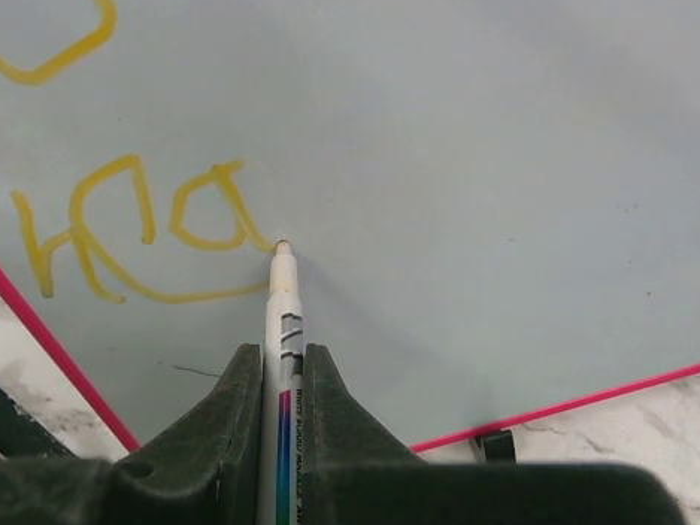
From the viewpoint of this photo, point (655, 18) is 6.5 in away.
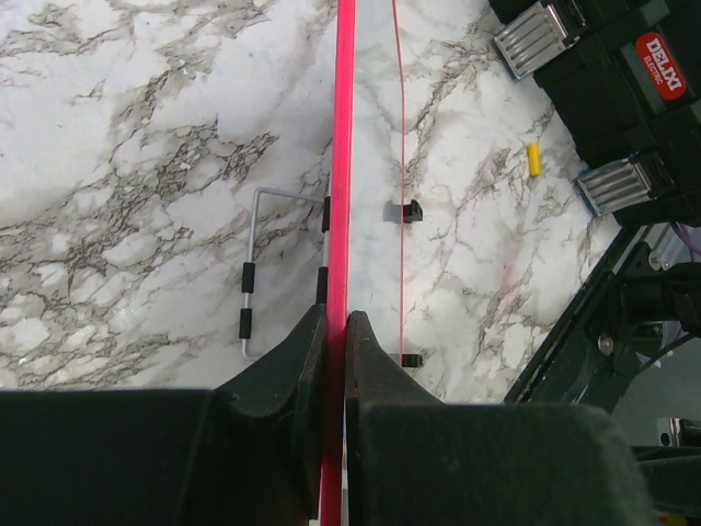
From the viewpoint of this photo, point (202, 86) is 15.0 in away.
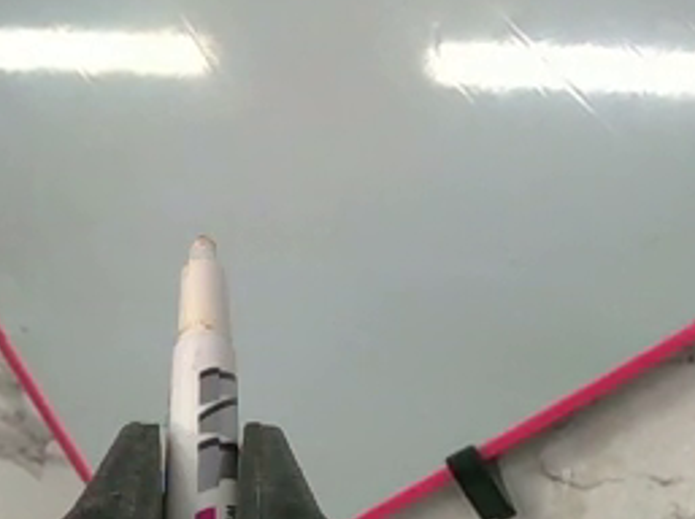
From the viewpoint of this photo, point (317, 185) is 17.0 in away.
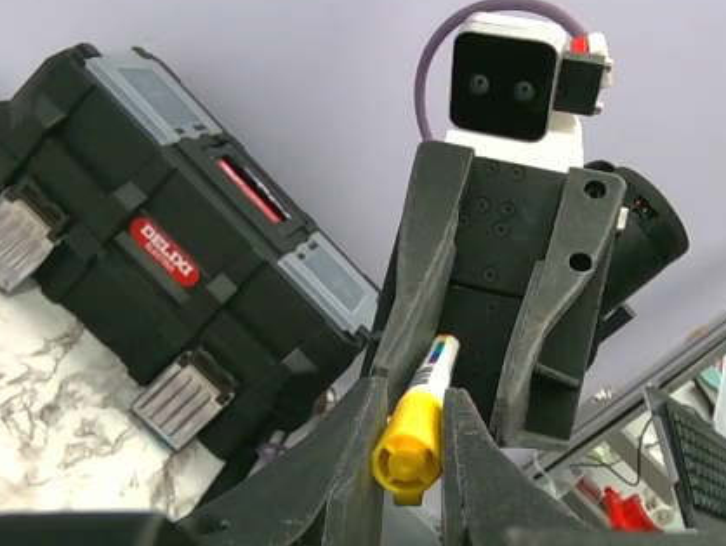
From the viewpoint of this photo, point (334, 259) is 30.8 in away.
